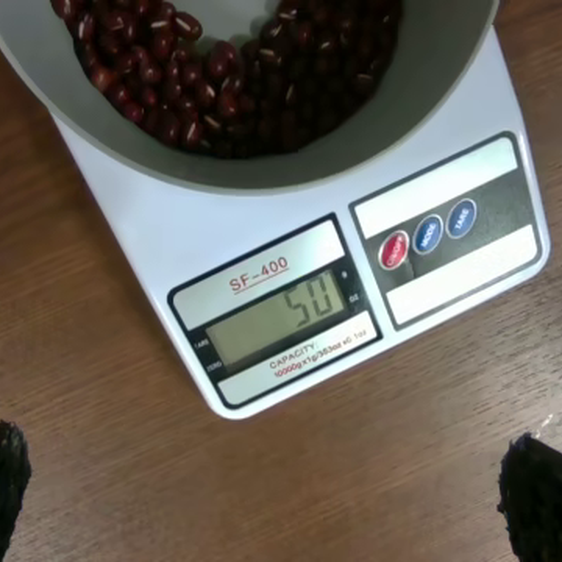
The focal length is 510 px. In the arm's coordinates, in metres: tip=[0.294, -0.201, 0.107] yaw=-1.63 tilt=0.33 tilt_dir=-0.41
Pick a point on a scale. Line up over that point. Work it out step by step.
Scale: pixel (459, 289)
Where the gripper would land: (240, 333)
Gap right in the picture ≈ 0.088 m
Gap up in the picture ≈ 0.016 m
Picture right, in the arm's axes = (cos(yaw), sin(yaw)) = (cos(-1.63), sin(-1.63)) = (-0.059, -0.998)
Picture up, in the arm's axes = (-sin(yaw), cos(yaw)) = (0.998, -0.059)
Move = gap right × picture right + gap up × picture up = 0.088 × (-0.059, -0.998) + 0.016 × (0.998, -0.059) = (0.011, -0.089) m
New position = tip + move = (0.294, -0.201) + (0.011, -0.089) = (0.305, -0.290) m
Distance to move = √(0.011² + (-0.089)²) = 0.090 m
Lined up to begin with (within 0.02 m)? 0.090 ≥ 0.02, so no
